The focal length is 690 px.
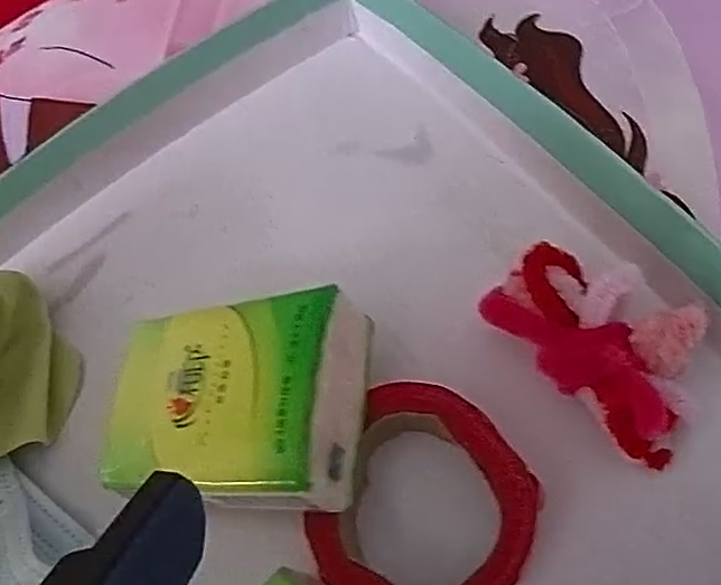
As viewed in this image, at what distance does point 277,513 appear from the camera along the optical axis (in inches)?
6.63

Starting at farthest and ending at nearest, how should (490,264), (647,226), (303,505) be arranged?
(490,264), (647,226), (303,505)

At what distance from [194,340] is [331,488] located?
0.168 feet

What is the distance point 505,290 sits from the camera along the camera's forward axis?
16.9 centimetres

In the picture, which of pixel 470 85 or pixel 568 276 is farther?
pixel 470 85

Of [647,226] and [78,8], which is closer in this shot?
[647,226]

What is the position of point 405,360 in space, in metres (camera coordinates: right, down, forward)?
(0.012, 0.018, 0.182)

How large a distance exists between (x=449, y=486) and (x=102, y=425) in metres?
0.103

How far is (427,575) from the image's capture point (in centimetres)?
15.3

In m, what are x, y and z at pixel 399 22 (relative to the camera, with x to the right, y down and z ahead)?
(0.011, -0.093, 0.226)

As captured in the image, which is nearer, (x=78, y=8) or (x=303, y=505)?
(x=303, y=505)

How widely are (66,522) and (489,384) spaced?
123mm

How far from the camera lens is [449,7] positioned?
24.7cm

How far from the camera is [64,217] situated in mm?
236

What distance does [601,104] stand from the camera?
8.21 inches

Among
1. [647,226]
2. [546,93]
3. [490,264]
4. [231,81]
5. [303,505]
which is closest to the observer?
[303,505]

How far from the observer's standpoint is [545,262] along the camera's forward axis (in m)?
0.161

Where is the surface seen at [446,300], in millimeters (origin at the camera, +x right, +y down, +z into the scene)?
(23, 2, 188)

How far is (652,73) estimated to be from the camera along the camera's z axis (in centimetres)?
21.2

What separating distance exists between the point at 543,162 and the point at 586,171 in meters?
0.018

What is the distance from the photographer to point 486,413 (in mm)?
170

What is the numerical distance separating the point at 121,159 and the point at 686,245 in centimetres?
18.8

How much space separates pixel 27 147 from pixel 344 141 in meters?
0.142
